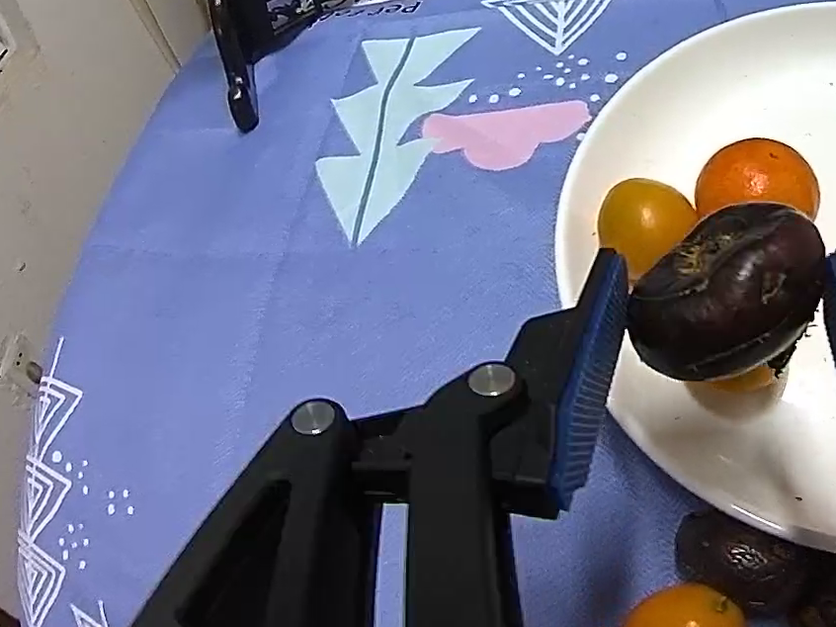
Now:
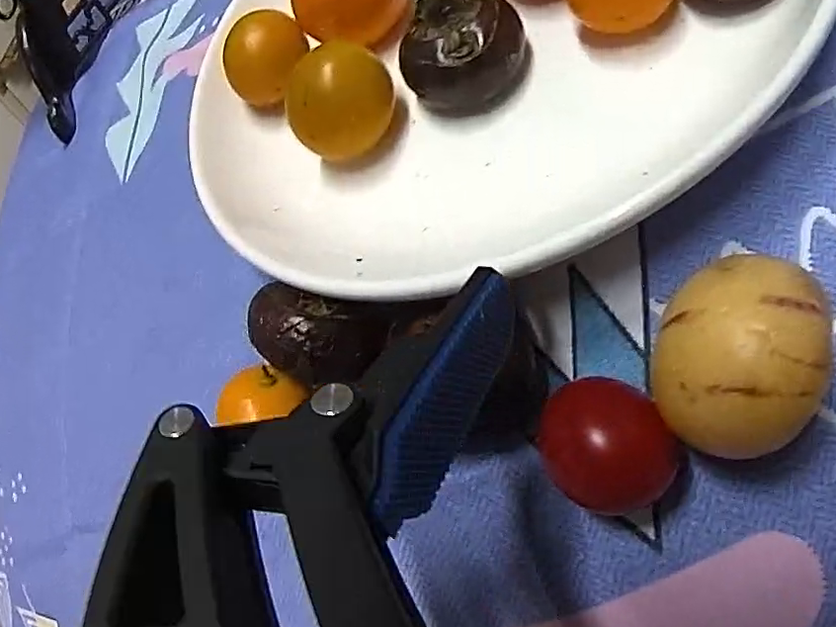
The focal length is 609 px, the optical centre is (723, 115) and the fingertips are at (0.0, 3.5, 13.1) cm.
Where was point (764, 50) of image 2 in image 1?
out of view
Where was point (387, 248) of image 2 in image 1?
[812, 484]
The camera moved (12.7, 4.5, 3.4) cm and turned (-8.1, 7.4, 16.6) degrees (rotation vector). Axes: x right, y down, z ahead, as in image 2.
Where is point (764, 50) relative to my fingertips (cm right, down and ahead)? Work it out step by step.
Match in image 1: out of view, so can't triangulate
Depth by eye ~ 17.1 cm
Right of the camera = (x - centre x) * depth / focal length = (764 - 723) * 17.1 / 609 = 1.2 cm
Down from the camera = (y - centre y) * depth / focal length = (50 - 115) * 17.1 / 609 = -1.8 cm
From the fingertips = (right, down, depth) - fingertips = (1.2, -1.8, 17.1) - (0.0, 3.5, 13.1) = (1.2, -5.3, 4.0) cm
Between the fingers? no
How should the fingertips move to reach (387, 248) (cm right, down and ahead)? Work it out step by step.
Match in image 1: (812, 484)
Lens distortion: too large to triangulate
Depth by eye ~ 14.7 cm
Right of the camera ~ -9.3 cm
Down from the camera ~ 3.7 cm
From the fingertips = (right, down, depth) - fingertips = (-9.3, 3.7, 14.7) - (0.0, 3.5, 13.1) = (-9.3, 0.2, 1.6) cm
Between the fingers? no
